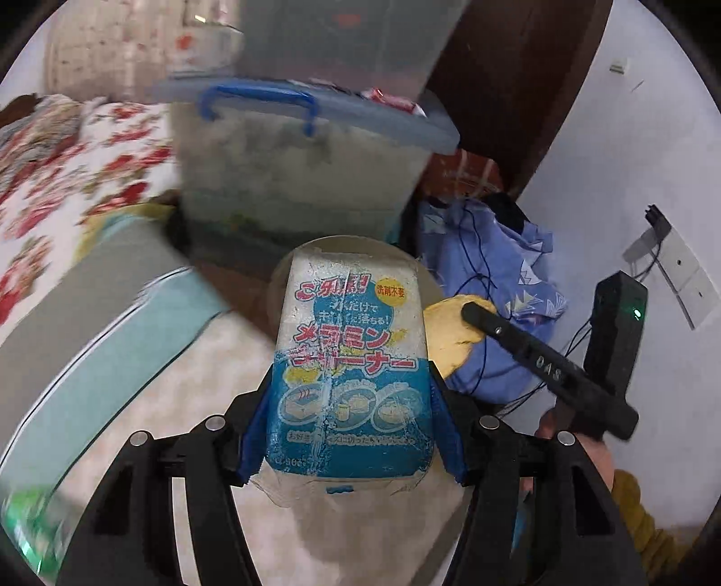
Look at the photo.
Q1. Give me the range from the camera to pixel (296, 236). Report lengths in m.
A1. 0.430 metres

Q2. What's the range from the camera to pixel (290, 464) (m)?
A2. 0.080 metres

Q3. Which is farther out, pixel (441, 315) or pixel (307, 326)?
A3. Pixel (441, 315)

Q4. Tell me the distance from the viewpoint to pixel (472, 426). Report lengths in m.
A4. 0.076 metres

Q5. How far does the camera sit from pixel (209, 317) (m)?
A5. 0.240 metres

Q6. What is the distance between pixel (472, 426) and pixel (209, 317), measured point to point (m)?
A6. 0.241 metres

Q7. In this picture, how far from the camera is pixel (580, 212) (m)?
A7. 0.590 metres

